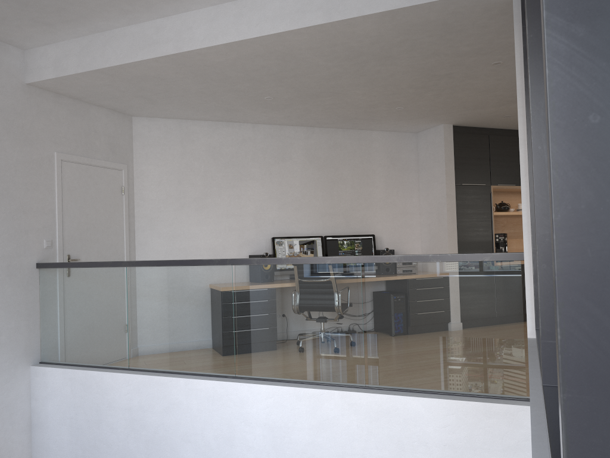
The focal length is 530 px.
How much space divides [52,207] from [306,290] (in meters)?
2.72

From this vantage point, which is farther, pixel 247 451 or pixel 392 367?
pixel 247 451

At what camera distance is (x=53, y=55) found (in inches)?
181

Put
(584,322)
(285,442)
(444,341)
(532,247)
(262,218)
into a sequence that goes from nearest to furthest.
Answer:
(584,322)
(532,247)
(444,341)
(285,442)
(262,218)

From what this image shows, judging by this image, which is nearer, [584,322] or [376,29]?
[584,322]

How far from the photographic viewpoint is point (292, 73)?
466 cm

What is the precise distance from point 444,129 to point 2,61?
503cm

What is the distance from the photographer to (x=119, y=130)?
5.80 m

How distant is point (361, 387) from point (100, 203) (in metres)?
3.43

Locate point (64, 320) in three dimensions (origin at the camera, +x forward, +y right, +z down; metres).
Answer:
(4.64, -2.11, 0.80)

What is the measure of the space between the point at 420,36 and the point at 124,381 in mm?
3529

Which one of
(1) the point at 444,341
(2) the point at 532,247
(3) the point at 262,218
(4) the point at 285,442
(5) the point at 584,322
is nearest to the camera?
(5) the point at 584,322

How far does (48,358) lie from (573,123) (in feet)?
16.2

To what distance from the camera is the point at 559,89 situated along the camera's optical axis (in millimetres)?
776

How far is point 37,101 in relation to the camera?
4.83m

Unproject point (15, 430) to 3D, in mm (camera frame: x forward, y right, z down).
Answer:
(4490, -2458, 1714)

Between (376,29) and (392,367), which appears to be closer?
(392,367)

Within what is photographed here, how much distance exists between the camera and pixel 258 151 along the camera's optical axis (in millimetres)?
6564

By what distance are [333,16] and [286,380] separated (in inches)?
101

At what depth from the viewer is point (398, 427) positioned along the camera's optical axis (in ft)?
11.1

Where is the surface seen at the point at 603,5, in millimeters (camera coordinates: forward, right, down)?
(755, 427, -319)

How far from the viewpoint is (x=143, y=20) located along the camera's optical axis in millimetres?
4185

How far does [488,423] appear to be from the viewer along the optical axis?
3.19 meters
